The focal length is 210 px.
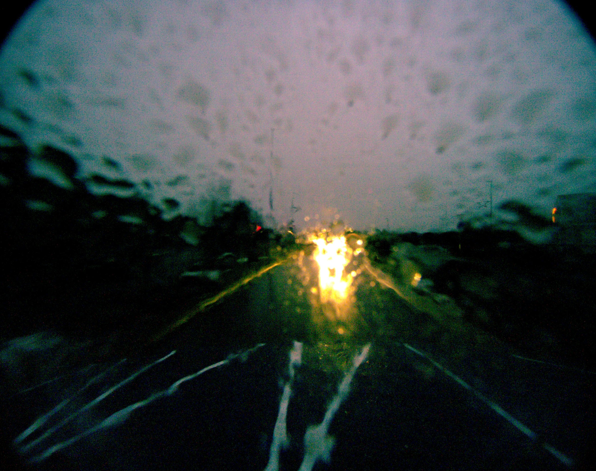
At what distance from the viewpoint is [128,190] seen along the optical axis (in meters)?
34.4

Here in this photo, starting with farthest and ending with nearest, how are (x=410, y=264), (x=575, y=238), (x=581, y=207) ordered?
1. (x=581, y=207)
2. (x=575, y=238)
3. (x=410, y=264)

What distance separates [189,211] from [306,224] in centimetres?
2111

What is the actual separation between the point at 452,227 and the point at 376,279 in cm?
1827

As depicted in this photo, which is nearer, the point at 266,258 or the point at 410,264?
the point at 410,264

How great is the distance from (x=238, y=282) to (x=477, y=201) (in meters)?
23.1

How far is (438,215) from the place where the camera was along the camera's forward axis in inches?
844

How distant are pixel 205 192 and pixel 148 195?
1366 inches

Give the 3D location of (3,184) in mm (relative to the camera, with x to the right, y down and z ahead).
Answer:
(-18686, -3385, 13230)

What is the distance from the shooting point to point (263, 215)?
98.8 feet

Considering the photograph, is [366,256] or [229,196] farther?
[366,256]

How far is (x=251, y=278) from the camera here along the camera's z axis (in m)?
7.63

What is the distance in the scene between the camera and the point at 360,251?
22.3m

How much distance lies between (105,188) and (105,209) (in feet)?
24.1

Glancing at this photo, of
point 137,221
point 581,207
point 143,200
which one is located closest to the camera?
point 581,207

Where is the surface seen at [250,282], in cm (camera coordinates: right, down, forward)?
(-173, 159, 738)

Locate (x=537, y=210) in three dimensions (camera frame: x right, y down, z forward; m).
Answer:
(51.19, -5.96, 45.00)

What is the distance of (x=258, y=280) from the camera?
25.9 feet

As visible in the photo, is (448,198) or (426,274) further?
(448,198)

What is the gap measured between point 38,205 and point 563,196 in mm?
59116

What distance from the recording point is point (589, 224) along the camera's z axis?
20913 mm

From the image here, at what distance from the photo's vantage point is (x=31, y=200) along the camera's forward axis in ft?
50.2

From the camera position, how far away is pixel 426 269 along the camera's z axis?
1026 cm
